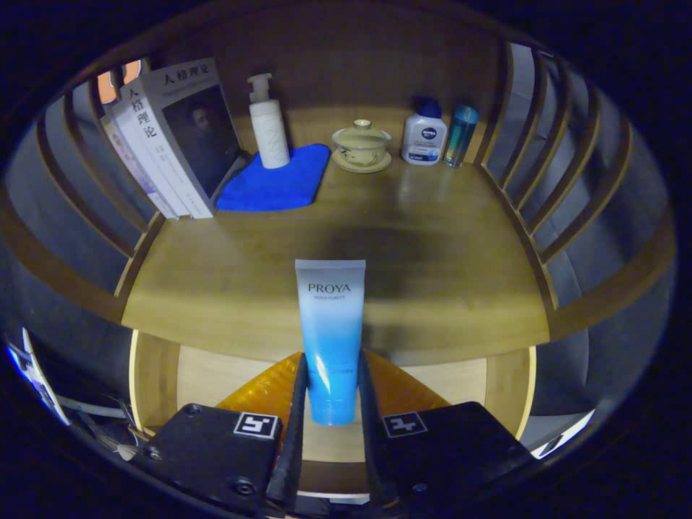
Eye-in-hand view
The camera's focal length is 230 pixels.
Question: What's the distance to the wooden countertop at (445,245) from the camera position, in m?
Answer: ~0.249 m

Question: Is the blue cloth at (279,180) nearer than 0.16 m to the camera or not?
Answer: No

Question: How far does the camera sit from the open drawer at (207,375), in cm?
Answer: ~26.4 cm

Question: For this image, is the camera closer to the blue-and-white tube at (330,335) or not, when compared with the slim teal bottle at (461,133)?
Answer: Yes

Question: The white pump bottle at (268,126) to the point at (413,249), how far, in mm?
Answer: ~270 mm

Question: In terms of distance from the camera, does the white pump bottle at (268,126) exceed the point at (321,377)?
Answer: Yes

